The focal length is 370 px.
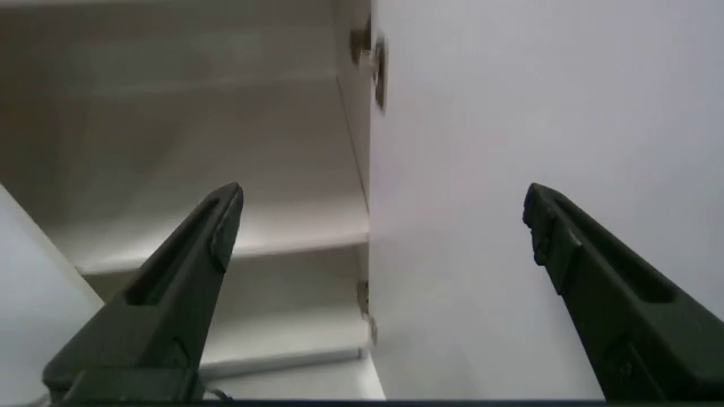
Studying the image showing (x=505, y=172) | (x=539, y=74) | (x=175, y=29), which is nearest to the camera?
(x=539, y=74)

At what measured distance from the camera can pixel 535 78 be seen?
0.134 meters

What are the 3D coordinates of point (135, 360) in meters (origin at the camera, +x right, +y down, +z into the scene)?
(-0.039, 0.027, 0.065)

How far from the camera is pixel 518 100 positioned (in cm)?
14.5

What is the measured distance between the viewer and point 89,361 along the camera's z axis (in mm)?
65

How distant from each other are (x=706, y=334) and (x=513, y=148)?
0.328ft

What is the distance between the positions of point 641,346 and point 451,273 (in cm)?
17.4

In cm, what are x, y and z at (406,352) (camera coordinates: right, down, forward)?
(5.5, 15.9, 40.3)

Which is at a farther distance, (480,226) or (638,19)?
(480,226)

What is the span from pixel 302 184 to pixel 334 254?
253 mm

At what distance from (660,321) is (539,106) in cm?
8.9

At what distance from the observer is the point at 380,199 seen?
381 mm

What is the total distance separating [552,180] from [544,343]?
2.87 inches

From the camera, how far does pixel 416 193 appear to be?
278mm

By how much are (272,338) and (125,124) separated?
442 mm

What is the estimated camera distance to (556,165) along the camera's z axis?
132mm

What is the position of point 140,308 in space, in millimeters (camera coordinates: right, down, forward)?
(-44, 21, 76)

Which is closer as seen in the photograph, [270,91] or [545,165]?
[545,165]

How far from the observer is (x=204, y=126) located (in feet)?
2.063

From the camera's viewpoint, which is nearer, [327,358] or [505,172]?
[505,172]

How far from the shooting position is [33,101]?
2.158 feet

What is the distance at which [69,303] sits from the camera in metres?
0.465

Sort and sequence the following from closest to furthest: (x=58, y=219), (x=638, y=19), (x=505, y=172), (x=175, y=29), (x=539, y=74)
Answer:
(x=638, y=19)
(x=539, y=74)
(x=505, y=172)
(x=58, y=219)
(x=175, y=29)
